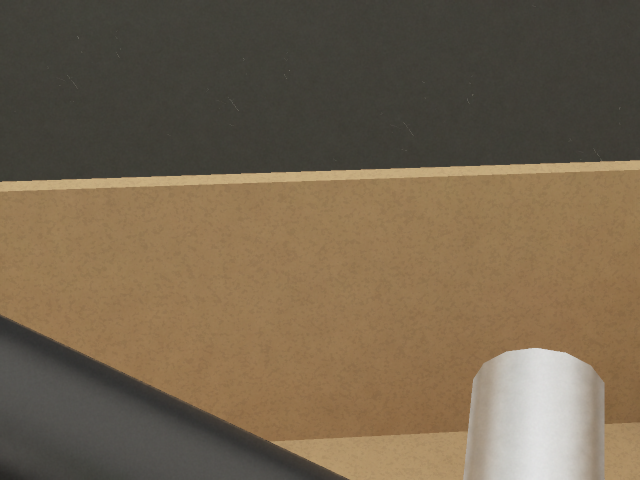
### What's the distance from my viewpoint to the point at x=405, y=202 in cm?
25.1

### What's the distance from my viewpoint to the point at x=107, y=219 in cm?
24.7

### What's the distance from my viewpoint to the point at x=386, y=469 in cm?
27.4

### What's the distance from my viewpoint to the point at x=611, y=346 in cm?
27.7

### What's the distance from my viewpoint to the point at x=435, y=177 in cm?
24.9

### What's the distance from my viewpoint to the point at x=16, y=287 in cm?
25.4

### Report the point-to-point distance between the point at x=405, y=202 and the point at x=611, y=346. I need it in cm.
6.7

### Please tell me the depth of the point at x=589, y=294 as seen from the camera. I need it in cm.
26.8

